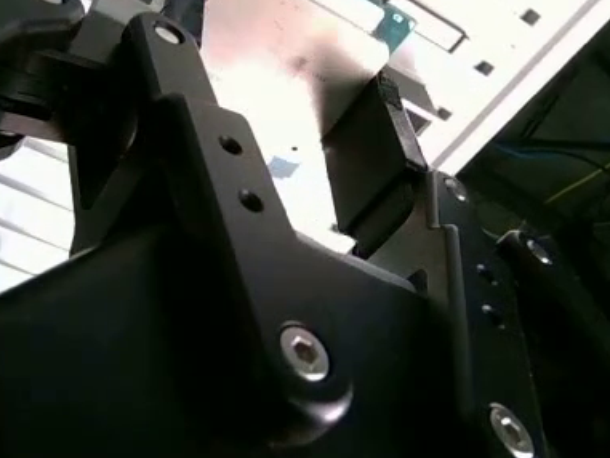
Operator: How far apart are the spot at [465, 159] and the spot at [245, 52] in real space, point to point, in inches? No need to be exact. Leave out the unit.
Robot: 13
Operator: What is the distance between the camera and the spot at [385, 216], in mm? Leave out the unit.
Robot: 138
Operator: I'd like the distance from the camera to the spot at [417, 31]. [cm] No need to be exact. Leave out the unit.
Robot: 37
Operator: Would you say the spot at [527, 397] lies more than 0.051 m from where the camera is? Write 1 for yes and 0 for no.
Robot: 1
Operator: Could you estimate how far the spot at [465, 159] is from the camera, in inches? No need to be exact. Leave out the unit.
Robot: 18
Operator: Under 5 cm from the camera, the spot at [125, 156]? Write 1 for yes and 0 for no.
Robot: 0
